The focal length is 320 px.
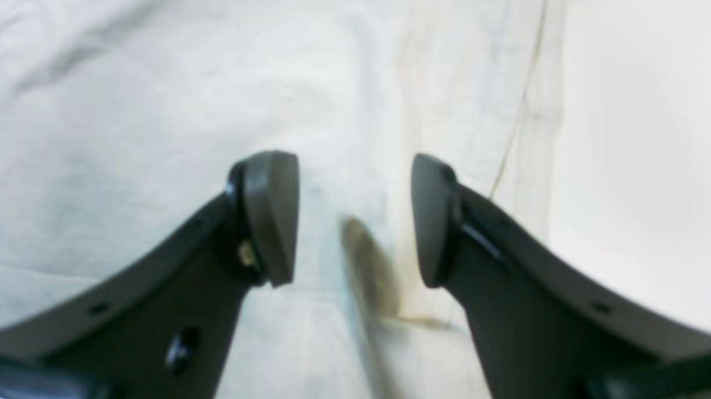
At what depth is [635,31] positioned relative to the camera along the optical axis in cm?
14.4

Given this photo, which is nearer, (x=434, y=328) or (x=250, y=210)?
(x=250, y=210)

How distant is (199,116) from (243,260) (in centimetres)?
11.1

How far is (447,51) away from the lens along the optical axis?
15.3cm

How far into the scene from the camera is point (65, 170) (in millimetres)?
177

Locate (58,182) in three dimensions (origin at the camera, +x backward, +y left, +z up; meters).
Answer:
(-0.177, 0.168, 0.010)

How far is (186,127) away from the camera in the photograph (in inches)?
6.60

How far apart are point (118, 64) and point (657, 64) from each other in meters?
0.27

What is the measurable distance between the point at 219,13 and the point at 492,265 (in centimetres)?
18.3

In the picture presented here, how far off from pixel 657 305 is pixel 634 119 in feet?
0.27

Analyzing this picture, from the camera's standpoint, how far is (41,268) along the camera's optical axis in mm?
177

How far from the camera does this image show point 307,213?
15.6 centimetres

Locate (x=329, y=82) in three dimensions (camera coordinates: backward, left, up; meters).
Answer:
(-0.158, 0.013, 0.058)

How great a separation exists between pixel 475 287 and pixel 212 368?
0.221ft

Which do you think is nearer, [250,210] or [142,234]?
[250,210]

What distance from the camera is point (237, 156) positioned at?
162mm

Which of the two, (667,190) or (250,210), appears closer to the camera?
(250,210)

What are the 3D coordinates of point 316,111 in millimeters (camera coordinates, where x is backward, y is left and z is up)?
(-157, 19, 43)

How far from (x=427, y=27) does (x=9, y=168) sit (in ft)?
0.83

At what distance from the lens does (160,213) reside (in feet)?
0.55

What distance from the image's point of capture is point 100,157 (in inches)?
6.89
